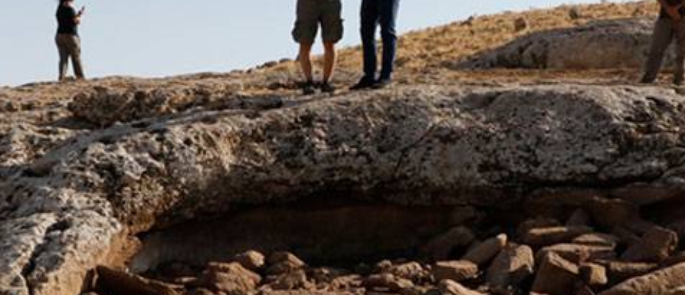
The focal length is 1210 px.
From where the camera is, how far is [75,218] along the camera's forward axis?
793cm

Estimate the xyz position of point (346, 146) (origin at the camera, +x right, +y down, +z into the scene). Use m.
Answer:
(0.03, -0.01, 8.84)

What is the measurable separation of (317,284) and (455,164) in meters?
1.61

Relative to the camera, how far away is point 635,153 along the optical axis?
882 cm

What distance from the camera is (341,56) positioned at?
1113 inches

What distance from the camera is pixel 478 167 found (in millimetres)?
8787

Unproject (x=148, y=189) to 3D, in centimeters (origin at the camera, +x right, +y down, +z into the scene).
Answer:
(-131, 28, 837)

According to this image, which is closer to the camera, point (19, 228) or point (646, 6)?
point (19, 228)

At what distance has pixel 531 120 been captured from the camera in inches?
356

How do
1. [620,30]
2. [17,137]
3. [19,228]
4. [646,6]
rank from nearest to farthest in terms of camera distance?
[19,228], [17,137], [620,30], [646,6]

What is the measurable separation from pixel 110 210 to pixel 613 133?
3.66 meters

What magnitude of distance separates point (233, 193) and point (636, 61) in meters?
13.6

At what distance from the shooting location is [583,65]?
69.0 ft

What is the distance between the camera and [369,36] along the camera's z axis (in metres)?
9.97

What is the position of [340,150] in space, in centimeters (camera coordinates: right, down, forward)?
(-1, 2, 882)

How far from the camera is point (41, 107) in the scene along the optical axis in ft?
39.3

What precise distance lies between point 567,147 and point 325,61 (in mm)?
2525

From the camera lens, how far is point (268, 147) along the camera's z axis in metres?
8.80

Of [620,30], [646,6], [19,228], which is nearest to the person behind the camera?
[19,228]

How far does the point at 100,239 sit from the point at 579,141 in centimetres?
348

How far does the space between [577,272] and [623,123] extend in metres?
1.98

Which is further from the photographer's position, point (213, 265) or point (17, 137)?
point (17, 137)

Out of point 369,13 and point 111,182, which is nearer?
point 111,182
